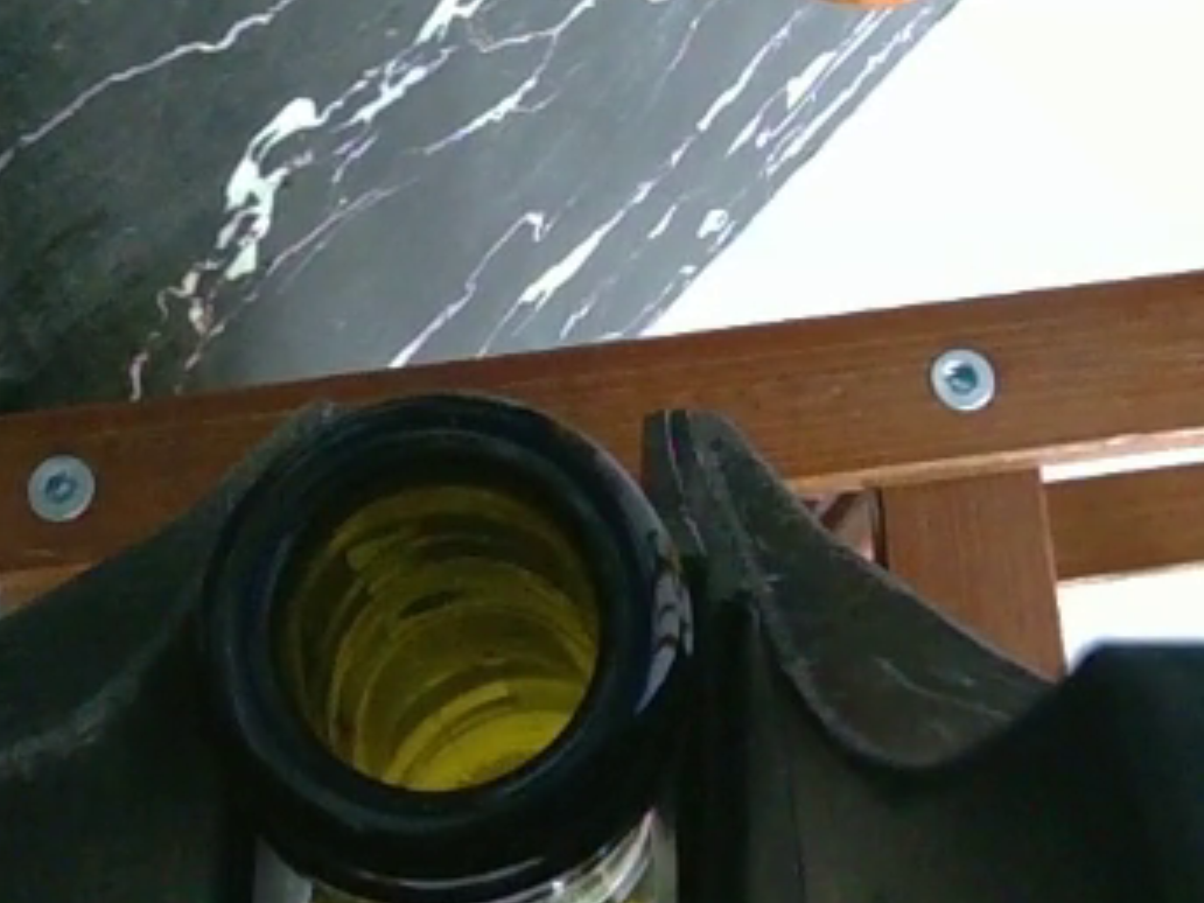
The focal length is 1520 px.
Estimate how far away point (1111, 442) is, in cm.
18.3
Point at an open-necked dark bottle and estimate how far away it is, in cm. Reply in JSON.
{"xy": [453, 617], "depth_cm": 12.3}
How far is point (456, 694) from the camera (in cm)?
13.0
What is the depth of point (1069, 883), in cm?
3.9
